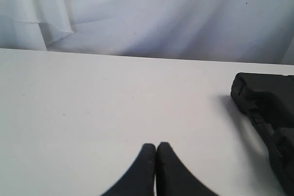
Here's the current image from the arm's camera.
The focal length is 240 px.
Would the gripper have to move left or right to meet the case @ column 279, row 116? Right
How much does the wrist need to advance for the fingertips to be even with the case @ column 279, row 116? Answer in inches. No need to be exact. ~10 inches
